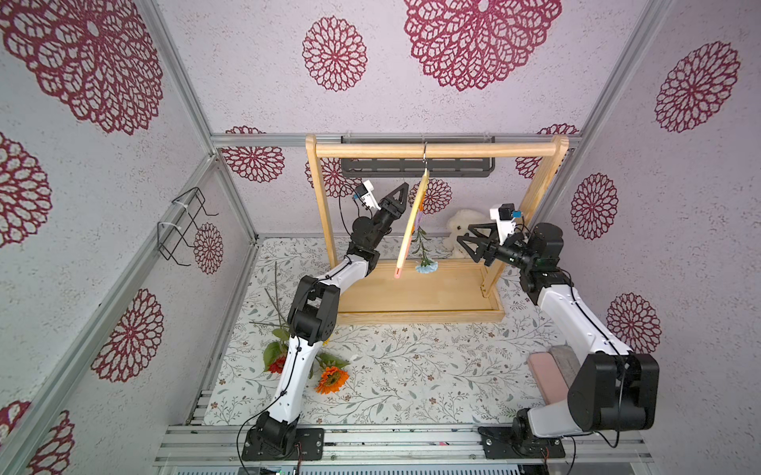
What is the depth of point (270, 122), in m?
0.917
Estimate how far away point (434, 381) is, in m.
0.862
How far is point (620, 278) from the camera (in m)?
0.835
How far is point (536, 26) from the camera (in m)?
0.738
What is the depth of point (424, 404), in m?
0.821
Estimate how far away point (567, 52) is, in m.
0.784
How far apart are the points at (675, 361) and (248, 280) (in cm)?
127.3
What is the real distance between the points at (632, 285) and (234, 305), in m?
1.231
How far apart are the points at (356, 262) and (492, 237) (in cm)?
34.4
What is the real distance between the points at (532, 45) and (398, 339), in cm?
90.0
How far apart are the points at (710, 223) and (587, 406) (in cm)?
49.3
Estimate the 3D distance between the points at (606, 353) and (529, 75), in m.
0.760
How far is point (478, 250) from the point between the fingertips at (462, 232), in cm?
8.0
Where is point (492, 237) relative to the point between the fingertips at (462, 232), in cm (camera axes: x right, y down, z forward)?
5.2, 1.9, -6.6
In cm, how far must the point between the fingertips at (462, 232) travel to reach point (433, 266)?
20.7
